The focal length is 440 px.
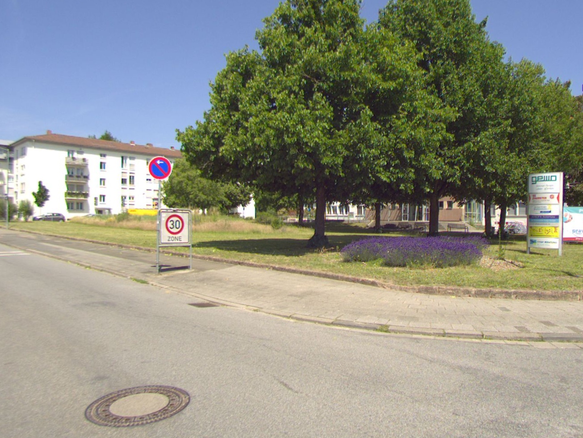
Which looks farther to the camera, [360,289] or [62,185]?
[62,185]

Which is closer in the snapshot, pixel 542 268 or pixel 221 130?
pixel 542 268

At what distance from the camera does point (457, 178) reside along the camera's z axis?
17.5 m

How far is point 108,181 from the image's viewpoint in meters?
82.5

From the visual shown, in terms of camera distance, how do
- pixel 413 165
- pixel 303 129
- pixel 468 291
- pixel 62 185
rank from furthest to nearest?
1. pixel 62 185
2. pixel 413 165
3. pixel 303 129
4. pixel 468 291

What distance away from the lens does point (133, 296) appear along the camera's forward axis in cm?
890

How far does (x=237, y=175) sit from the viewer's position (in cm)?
1654

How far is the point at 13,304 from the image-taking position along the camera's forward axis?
25.9ft

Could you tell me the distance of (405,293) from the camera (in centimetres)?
852

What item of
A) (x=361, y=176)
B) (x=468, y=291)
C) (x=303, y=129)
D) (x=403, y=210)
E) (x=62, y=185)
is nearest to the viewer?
(x=468, y=291)

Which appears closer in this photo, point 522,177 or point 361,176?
point 361,176

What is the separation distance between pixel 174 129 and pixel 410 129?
26.8 feet

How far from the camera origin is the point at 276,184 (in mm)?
17448

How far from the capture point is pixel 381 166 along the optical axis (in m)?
16.5

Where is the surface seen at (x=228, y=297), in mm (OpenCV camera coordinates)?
(-1236, 1488, 8902)

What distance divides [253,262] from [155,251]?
600 cm

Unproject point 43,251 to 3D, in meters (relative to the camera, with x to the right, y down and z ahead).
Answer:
(-10.16, 1.30, 19.28)

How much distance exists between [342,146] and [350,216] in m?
49.1

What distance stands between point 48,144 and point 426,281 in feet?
265

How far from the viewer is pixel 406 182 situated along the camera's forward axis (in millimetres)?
15328

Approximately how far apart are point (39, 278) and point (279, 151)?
6904 millimetres

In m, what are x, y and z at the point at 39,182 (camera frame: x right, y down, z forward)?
(-40.40, -5.61, 75.58)

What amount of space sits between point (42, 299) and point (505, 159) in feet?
57.6
